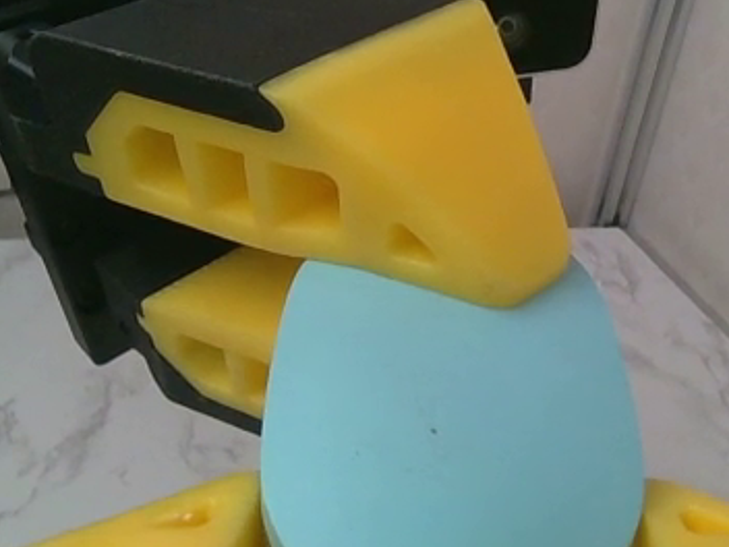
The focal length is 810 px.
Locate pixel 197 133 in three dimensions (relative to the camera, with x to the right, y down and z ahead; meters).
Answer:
(-0.020, -0.017, 0.101)

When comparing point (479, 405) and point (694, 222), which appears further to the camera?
point (694, 222)

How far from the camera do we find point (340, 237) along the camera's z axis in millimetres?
98

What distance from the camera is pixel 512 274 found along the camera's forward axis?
91mm

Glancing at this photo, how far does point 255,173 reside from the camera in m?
0.100

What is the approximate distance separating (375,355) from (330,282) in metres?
0.011

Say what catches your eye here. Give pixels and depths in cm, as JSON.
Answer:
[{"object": "teal case", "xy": [448, 458], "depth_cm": 8.3}]

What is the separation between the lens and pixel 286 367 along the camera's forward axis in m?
0.091

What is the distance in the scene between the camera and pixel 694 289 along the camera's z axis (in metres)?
0.778

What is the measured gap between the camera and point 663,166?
0.814m

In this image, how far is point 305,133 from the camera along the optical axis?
0.292 ft

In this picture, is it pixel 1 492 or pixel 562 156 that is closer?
pixel 1 492

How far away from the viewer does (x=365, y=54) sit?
9.1 centimetres

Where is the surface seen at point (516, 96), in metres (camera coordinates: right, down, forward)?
(0.018, -0.021, 0.095)

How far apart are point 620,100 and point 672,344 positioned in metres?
0.290

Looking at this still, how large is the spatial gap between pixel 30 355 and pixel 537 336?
21.28 inches

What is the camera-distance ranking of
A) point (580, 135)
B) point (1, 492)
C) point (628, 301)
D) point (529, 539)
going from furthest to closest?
point (580, 135)
point (628, 301)
point (1, 492)
point (529, 539)

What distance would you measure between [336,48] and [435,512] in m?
0.051
